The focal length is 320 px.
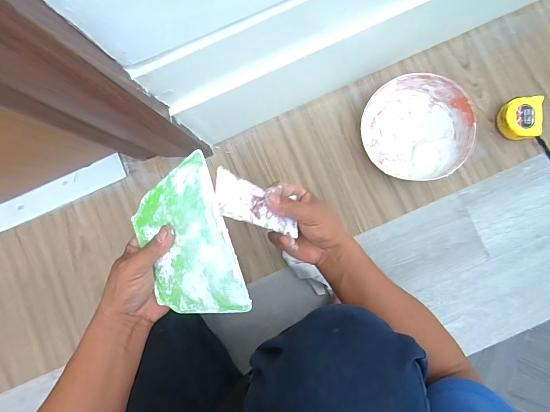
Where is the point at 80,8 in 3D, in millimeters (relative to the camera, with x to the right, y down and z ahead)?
(-176, -182, 317)

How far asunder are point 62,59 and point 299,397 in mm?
356

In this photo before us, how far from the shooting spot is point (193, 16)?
0.359 m

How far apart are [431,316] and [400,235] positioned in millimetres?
251

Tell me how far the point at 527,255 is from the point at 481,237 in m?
0.099

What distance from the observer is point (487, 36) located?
631 mm

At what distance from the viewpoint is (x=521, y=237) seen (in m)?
0.585

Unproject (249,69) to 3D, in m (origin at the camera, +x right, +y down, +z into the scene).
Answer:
(-0.039, -0.220, 0.525)

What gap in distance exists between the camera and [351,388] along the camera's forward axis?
226mm

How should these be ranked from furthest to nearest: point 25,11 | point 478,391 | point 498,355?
1. point 498,355
2. point 478,391
3. point 25,11

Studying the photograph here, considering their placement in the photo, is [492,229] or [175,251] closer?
[175,251]

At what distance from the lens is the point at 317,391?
0.751ft

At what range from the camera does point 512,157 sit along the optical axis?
59.9cm

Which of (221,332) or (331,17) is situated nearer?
(331,17)

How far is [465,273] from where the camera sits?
0.598 meters

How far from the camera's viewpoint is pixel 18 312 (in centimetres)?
72.2

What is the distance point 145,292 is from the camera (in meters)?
0.380

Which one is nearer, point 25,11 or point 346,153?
point 25,11

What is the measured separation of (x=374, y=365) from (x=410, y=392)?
0.126ft

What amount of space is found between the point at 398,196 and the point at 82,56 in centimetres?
54.2

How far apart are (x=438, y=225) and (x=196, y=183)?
489mm

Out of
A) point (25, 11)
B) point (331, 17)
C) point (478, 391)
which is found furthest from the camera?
point (331, 17)

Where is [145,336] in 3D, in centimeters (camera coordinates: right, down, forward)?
(-15.0, 15.4, 39.9)
